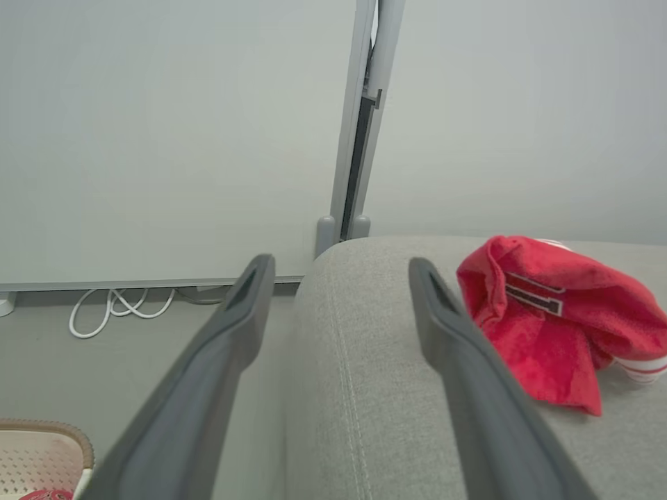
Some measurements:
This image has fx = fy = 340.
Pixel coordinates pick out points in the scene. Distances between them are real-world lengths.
The distance separating point (500, 337) and point (561, 222) is roughly 79.3 cm.
The distance separating point (93, 172) and point (324, 144) is roughly 40.9 cm.
The distance separating point (342, 253) and point (626, 75) is roughly 72.5 cm.
From where the picture was taken, point (93, 172) is about 59.2 cm away.
The camera sees point (500, 337) at a depth of 24.5 cm.
The depth at point (324, 144) is 64.4 cm.
The distance from the camera to point (342, 253) comes out to 44.6 cm.
